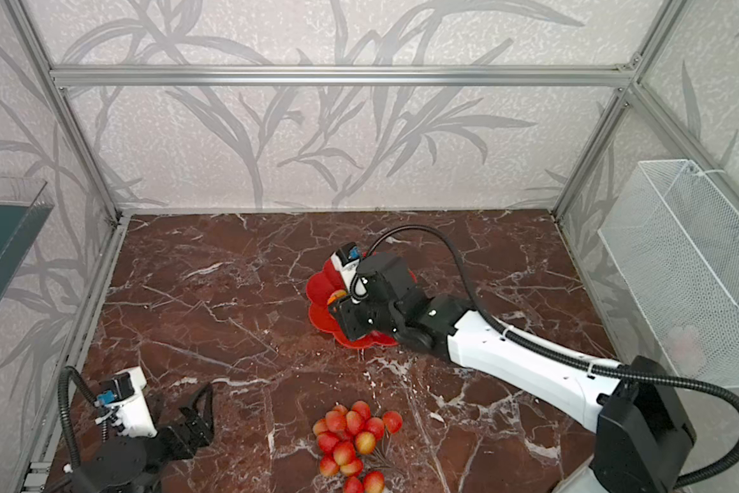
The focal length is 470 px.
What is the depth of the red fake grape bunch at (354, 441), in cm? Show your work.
Opposite edges: (341, 480), (366, 402)
Real size ≈ 13.9 cm
Size in the image = sqrt((366 - 341)^2 + (480 - 402)^2) = 82 px
Depth = focal length * real size / size in the image = 470 * 13.9 / 82 = 79.7 cm
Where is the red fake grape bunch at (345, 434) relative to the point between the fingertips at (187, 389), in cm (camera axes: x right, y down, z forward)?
24.9, 11.3, 11.6
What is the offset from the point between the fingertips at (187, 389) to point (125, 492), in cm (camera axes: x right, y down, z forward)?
-0.9, 5.0, -20.6
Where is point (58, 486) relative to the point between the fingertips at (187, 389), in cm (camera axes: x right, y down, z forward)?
-8.8, 5.0, -19.5
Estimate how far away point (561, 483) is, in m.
0.617
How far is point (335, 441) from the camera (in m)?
0.820
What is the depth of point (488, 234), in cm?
120.4
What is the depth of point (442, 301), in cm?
62.3
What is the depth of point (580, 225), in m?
1.214
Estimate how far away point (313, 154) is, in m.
1.148
